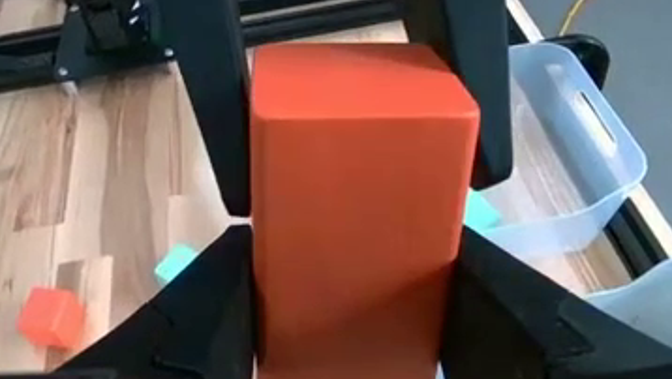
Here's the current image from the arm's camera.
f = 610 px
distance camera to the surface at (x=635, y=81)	1.786 m
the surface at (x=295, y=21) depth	0.631 m
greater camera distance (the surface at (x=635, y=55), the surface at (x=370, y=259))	The surface at (x=635, y=55)
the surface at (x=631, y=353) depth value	0.065 m
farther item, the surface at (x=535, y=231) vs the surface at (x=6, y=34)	The surface at (x=6, y=34)
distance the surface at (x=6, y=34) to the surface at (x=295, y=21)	0.328 m
